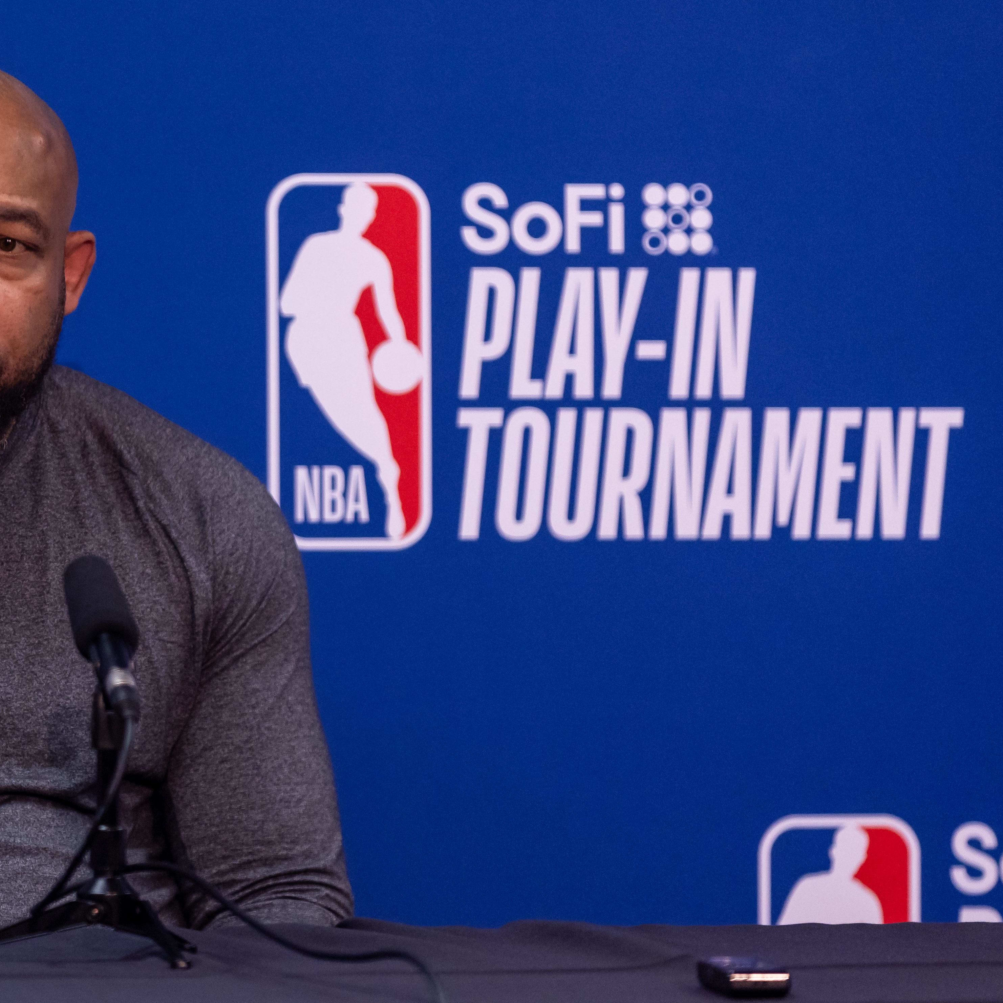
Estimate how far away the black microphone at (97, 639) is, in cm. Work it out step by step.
Edges: (72, 560), (137, 721)
Actual span across the line of sight ~ 9.6 cm
Apparent span = sqrt((137 - 72)**2 + (721 - 560)**2) = 174 px
Focal length ~ 9890 px
Distance = focal length * actual span / apparent span = 9890 * 9.6 / 174 = 545.7 cm
